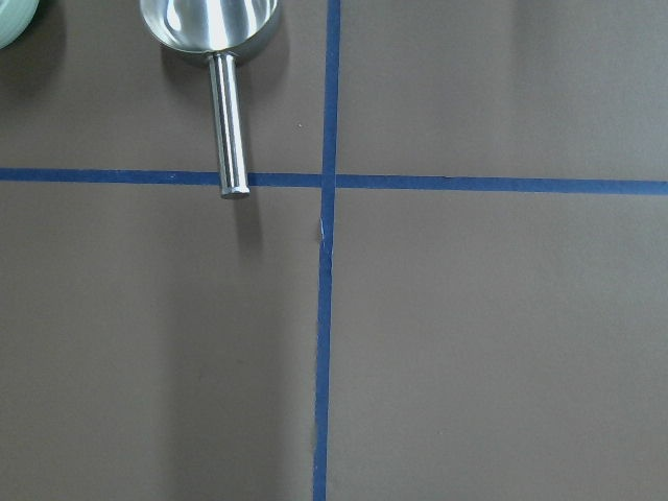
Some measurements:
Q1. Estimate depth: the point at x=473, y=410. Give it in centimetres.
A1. 36.1 centimetres.

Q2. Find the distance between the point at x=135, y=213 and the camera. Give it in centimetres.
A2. 36.8 centimetres.

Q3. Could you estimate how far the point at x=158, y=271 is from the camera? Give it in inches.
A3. 14.5 inches.

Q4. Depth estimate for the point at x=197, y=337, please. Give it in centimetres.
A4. 36.7 centimetres.

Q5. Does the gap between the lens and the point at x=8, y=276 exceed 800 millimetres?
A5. Nope.

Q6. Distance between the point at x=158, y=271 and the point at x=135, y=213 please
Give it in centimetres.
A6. 4.8 centimetres.

